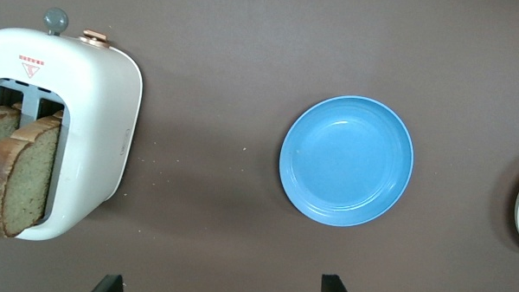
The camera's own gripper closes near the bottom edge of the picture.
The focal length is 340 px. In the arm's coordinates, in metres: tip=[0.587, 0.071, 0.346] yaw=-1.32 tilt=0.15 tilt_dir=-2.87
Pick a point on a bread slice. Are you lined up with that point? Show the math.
Bread slice: at (16, 184)
Where the gripper would land: (236, 138)
Offset right in the picture ≈ -0.192 m
Offset up in the picture ≈ 0.007 m (measured in the arm's xy plane; from this camera angle, the point appears below the landing spot)
Picture right, in the arm's axes = (cos(yaw), sin(yaw)) = (cos(-1.32), sin(-1.32)) = (0.248, -0.969)
Picture up, in the arm's axes = (-sin(yaw), cos(yaw)) = (0.969, 0.248)
Move = offset right × picture right + offset up × picture up = -0.192 × (0.248, -0.969) + 0.007 × (0.969, 0.248) = (-0.041, 0.188) m
Goal = tip + move = (0.587, 0.071) + (-0.041, 0.188) = (0.546, 0.259) m
Length of the move = √((-0.041)² + 0.188²) = 0.192 m
Lined up (within 0.02 m)? 0.192 ≥ 0.02, so no
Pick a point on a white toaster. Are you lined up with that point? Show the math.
White toaster: at (81, 76)
Where the gripper would land: (236, 138)
Offset right in the picture ≈ -0.149 m
Offset up in the picture ≈ 0.099 m
Picture right, in the arm's axes = (cos(yaw), sin(yaw)) = (cos(-1.32), sin(-1.32)) = (0.248, -0.969)
Picture up, in the arm's axes = (-sin(yaw), cos(yaw)) = (0.969, 0.248)
Move = offset right × picture right + offset up × picture up = -0.149 × (0.248, -0.969) + 0.099 × (0.969, 0.248) = (0.059, 0.169) m
Goal = tip + move = (0.587, 0.071) + (0.059, 0.169) = (0.646, 0.240) m
Length of the move = √(0.059² + 0.169²) = 0.179 m
Lined up (within 0.02 m)? 0.179 ≥ 0.02, so no
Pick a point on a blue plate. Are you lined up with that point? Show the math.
Blue plate: at (347, 151)
Where the gripper would land: (236, 138)
Offset right in the picture ≈ 0.168 m
Offset up in the picture ≈ -0.021 m
Picture right, in the arm's axes = (cos(yaw), sin(yaw)) = (cos(-1.32), sin(-1.32)) = (0.248, -0.969)
Picture up, in the arm's axes = (-sin(yaw), cos(yaw)) = (0.969, 0.248)
Move = offset right × picture right + offset up × picture up = 0.168 × (0.248, -0.969) + (-0.021) × (0.969, 0.248) = (0.021, -0.168) m
Goal = tip + move = (0.587, 0.071) + (0.021, -0.168) = (0.608, -0.097) m
Length of the move = √(0.021² + (-0.168)²) = 0.169 m
Lined up (within 0.02 m)? 0.169 ≥ 0.02, so no
